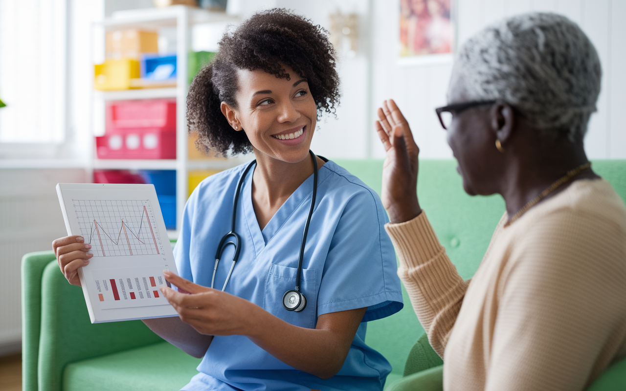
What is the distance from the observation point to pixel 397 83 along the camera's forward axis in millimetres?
2986

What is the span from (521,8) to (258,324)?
7.17 ft

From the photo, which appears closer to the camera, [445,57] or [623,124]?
[623,124]

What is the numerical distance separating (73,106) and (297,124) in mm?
2659

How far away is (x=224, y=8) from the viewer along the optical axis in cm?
301

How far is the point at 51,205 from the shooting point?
9.87ft

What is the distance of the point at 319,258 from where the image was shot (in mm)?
1137

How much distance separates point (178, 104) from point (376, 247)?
6.54ft

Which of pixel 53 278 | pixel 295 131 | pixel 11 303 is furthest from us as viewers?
pixel 11 303

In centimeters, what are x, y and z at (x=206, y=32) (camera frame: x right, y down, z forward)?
(-67, -103, 356)

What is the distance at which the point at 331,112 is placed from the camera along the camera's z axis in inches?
59.9

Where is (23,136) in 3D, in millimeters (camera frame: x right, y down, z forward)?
(-1665, -341, 3240)

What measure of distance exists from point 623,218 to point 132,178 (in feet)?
9.39

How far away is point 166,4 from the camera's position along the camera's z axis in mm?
3008

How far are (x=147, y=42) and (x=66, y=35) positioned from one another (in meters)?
0.64

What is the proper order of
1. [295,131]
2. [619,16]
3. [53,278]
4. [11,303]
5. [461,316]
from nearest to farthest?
1. [461,316]
2. [295,131]
3. [53,278]
4. [619,16]
5. [11,303]

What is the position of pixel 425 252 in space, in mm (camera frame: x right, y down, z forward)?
(172, 88, 862)

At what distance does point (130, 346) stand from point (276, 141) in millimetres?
879

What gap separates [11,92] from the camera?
3184 mm

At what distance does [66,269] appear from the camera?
3.49 ft

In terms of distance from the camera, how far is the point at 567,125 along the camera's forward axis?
0.65 m

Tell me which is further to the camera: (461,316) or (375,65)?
(375,65)

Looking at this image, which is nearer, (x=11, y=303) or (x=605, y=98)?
(x=605, y=98)
